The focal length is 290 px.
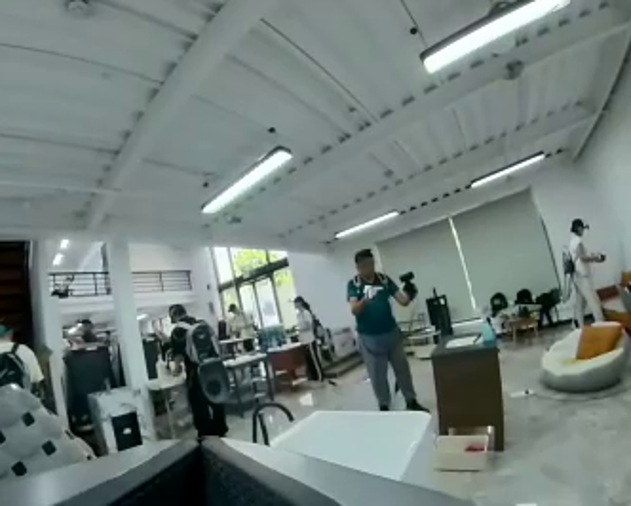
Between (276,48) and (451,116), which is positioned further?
(451,116)

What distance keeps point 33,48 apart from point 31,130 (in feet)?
2.341

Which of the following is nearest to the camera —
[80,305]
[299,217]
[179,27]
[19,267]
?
[179,27]

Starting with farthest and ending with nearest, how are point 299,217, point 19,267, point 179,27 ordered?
point 299,217 > point 19,267 > point 179,27

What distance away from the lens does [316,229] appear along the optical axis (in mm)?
5327

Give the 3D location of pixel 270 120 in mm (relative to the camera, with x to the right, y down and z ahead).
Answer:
(-336, -1164, 2466)

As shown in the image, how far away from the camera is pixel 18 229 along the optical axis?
73.42 inches

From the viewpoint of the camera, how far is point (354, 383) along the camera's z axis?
4300mm

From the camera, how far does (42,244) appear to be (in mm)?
2255

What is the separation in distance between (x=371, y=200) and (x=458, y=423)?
360.3 cm

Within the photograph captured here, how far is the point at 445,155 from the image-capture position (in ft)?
13.437

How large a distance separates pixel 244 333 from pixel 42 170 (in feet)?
11.766

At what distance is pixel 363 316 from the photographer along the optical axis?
9.393ft

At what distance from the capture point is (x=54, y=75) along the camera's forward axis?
1160 mm

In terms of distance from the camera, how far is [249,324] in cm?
444.7

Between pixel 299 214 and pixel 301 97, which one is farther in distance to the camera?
pixel 299 214

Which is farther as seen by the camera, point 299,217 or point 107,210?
point 299,217

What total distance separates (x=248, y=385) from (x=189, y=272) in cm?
201.1

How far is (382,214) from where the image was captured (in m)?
4.978

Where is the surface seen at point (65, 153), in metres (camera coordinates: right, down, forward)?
(-1.935, -0.921, 1.723)

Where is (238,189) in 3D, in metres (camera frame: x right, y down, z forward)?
(-0.716, -0.632, 2.729)

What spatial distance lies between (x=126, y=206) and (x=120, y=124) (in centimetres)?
133.0

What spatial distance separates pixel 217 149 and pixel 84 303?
3.218 metres
